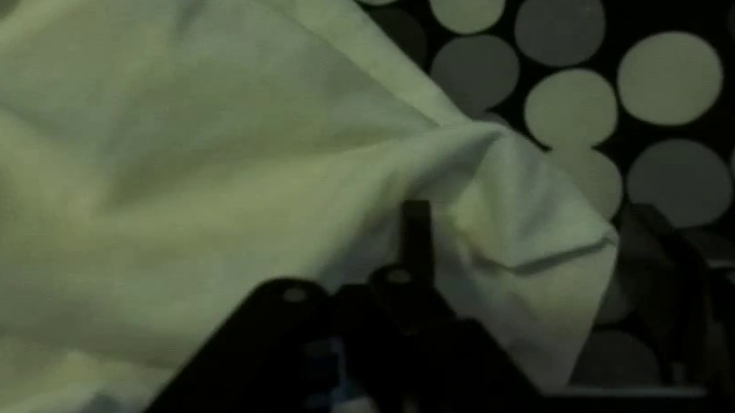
**How far away does the spot at (554, 252) sit from the point where this was shot?
a) 18 centimetres
b) 9 centimetres
c) 37 centimetres**
a

**How far away does the spot at (94, 314) sit from the point where this was shot?
a) 43 centimetres
b) 17 centimetres
c) 27 centimetres**
b

**How far away does the spot at (259, 32) sit from the point where this was shot?
a) 18 centimetres
b) 30 centimetres**
a

